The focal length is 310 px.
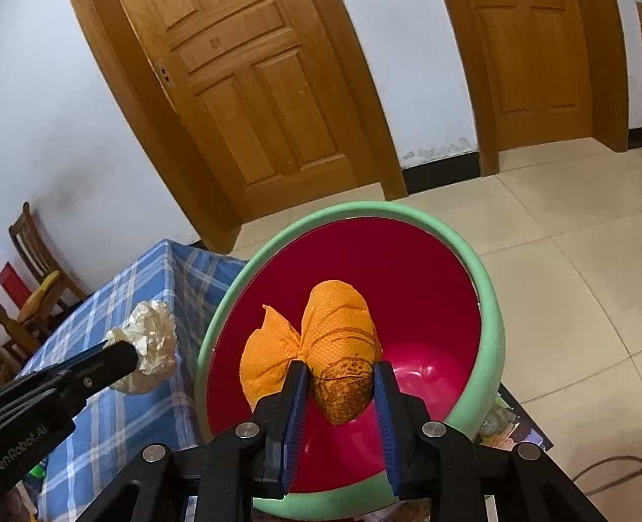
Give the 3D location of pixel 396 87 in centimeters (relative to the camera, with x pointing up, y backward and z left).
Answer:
(64.9, -101.5, -26.6)

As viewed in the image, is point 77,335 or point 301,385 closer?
point 301,385

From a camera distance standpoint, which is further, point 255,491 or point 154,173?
point 154,173

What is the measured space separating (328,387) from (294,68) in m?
1.376

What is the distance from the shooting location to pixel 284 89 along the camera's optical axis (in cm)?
122.7

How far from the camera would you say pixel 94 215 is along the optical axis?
4.451 ft

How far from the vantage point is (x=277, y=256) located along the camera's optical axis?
0.299m

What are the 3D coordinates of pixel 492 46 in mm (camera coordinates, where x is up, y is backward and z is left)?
(982, -1000, -727)

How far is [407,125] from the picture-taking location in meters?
1.111

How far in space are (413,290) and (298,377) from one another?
0.739 ft

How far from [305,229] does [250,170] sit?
131.4 cm

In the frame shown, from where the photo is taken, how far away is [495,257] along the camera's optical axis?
86.8 cm

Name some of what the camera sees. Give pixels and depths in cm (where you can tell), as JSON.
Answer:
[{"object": "cable", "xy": [640, 471]}, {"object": "bunched orange napkin", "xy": [334, 328], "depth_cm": 11.9}, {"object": "crumpled cream paper wad", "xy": [154, 338], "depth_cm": 15.5}]

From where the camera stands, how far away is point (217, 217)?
1483mm

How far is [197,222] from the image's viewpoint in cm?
140.2

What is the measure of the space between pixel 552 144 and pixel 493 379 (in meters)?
1.703

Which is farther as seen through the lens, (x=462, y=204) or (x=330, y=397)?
(x=462, y=204)

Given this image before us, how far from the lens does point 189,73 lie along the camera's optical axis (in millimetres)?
1167
